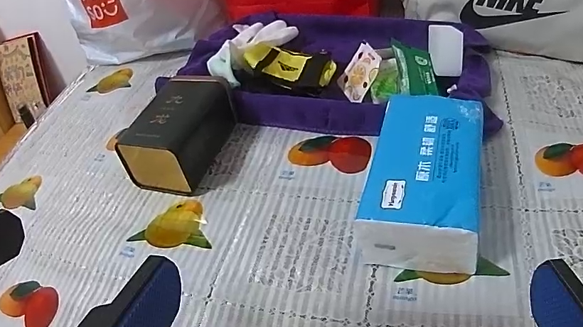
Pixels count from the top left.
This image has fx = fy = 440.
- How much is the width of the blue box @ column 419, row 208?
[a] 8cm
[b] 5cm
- [a] 8cm
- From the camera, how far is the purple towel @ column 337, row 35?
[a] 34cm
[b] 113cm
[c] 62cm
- [c] 62cm
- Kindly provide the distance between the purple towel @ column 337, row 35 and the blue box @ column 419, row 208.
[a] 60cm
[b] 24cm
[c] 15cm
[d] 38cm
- [d] 38cm
